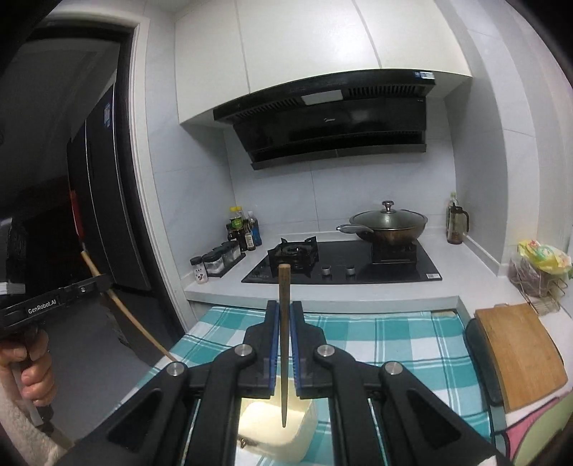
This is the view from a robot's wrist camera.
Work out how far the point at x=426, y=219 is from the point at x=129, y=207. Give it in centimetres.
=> about 116.0 centimetres
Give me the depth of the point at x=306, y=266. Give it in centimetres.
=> about 88.4 centimetres
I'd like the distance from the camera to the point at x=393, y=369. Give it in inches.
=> about 2.5 inches
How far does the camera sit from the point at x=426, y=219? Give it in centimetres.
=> about 70.0 centimetres
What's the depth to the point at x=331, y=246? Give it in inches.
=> about 41.0 inches
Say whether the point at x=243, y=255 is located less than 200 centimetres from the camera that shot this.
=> yes
